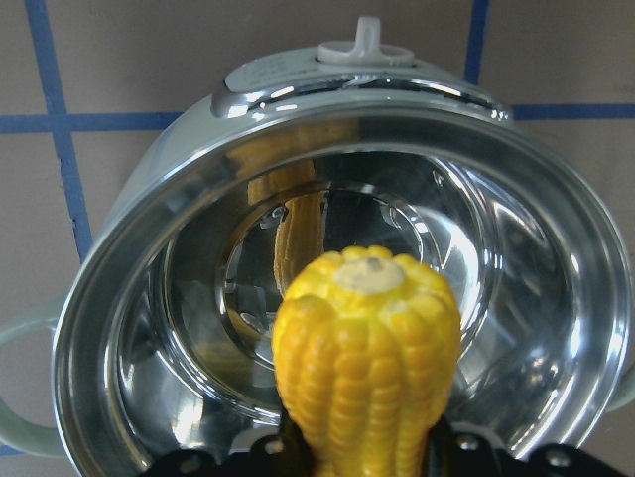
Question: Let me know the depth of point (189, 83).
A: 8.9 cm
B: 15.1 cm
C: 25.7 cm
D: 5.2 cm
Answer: C

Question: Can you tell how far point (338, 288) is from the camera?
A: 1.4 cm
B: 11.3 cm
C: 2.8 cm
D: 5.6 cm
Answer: B

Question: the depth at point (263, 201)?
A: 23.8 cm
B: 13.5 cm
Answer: A

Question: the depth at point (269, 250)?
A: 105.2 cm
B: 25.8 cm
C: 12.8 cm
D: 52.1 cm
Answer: B

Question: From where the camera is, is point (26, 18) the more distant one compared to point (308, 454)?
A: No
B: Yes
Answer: B

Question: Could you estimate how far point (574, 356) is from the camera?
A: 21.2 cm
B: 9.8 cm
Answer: A

